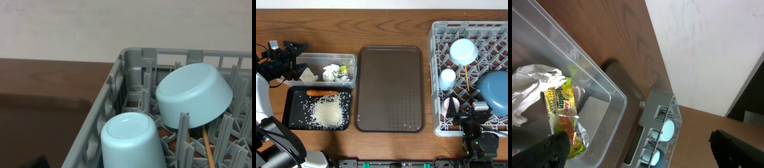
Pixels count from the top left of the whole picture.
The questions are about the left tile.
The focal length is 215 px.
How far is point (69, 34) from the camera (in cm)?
59.2
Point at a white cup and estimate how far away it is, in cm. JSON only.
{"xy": [132, 161], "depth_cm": 19.9}
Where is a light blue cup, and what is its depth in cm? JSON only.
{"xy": [194, 95], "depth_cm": 27.8}
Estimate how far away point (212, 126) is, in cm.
32.2
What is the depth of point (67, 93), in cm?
47.3
